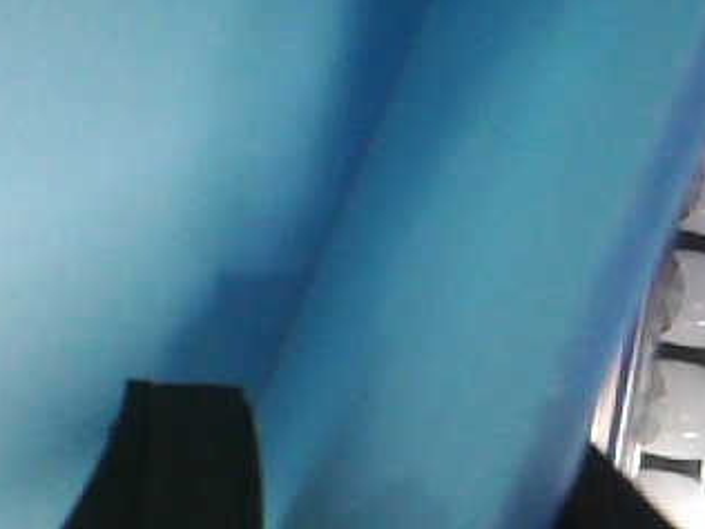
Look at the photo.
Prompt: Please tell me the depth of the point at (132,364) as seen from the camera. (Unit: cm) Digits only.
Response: 18.2

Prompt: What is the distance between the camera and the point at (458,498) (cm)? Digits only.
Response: 9.2

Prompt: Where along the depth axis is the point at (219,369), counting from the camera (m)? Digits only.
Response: 0.188

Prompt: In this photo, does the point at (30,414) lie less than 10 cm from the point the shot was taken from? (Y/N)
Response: N

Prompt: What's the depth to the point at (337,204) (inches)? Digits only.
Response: 7.3

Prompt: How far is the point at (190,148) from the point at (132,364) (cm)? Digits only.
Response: 3.7

